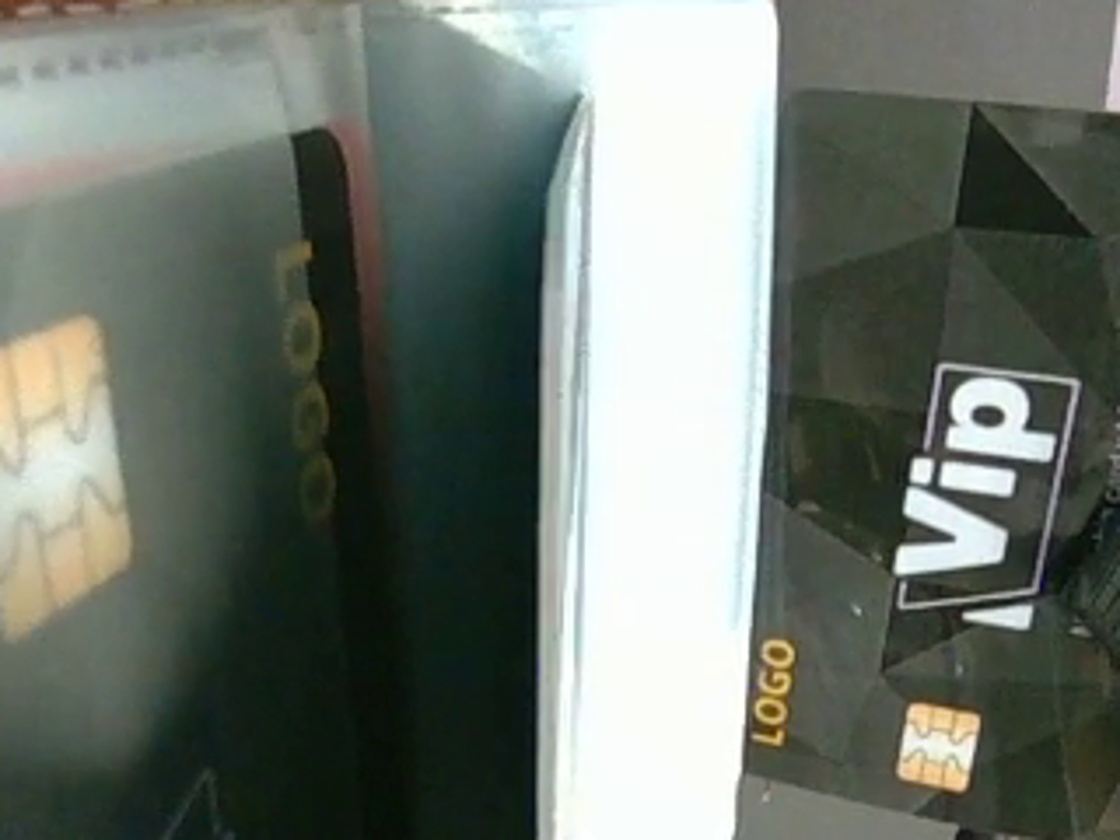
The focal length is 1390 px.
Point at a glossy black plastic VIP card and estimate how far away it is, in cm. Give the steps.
Location: (1030, 299)
Endpoints: (997, 831), (1057, 113)
Size in the image = sqrt((1057 - 997)**2 + (831 - 113)**2) = 721 px
Physical size ~ 8.3 cm
Depth = focal length * physical size / size in the image = 1390 * 8.3 / 721 = 16.0 cm
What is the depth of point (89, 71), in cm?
6.7
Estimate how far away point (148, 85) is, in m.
0.070
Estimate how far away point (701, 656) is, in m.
0.147
